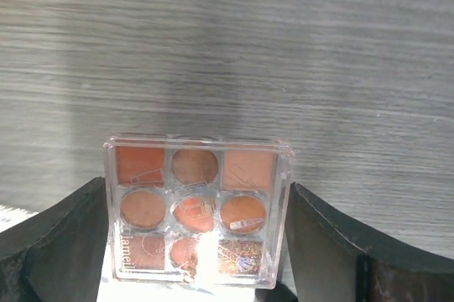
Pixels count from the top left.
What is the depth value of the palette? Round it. About 5 in
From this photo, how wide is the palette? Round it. About 3 in
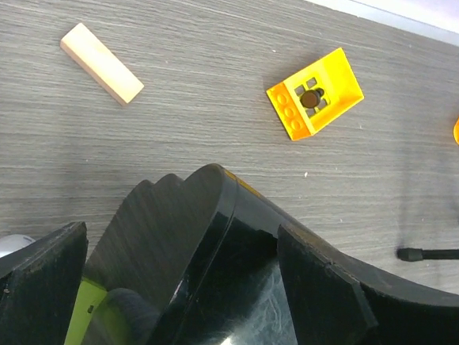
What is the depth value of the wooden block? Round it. About 11 in
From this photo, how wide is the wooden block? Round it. About 1 in
